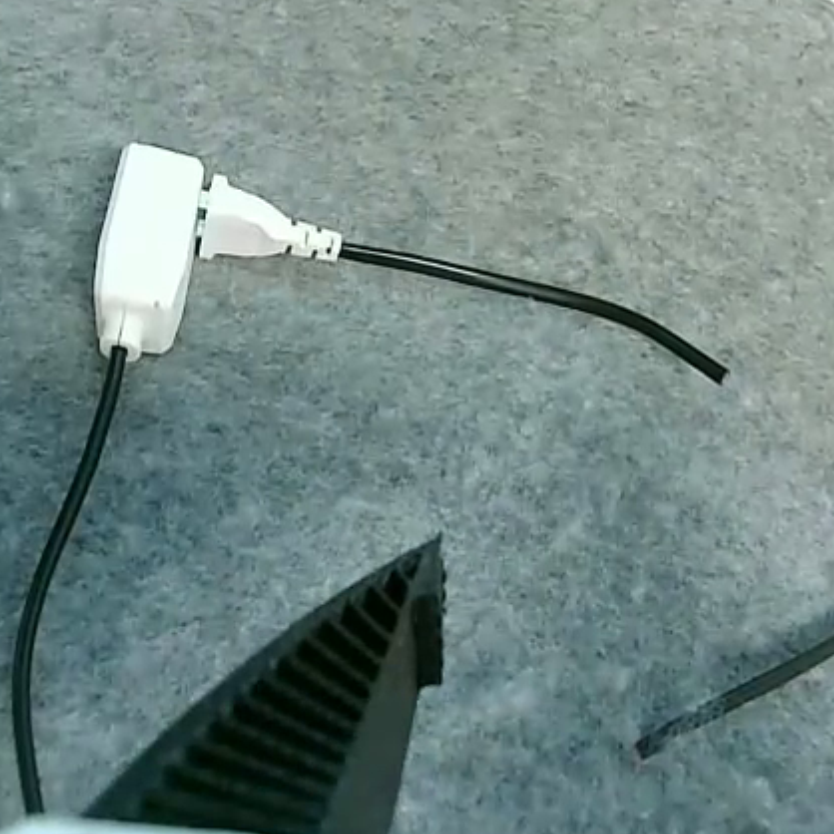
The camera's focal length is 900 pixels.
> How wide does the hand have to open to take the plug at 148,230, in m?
Somewhere near 0.029 m.
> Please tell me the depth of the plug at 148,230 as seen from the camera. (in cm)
28.9 cm, roughly.
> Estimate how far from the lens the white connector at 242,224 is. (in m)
It's about 0.309 m away.
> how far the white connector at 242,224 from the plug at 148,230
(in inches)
1.3 in or so.
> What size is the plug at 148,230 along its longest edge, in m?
It comes to about 0.072 m.
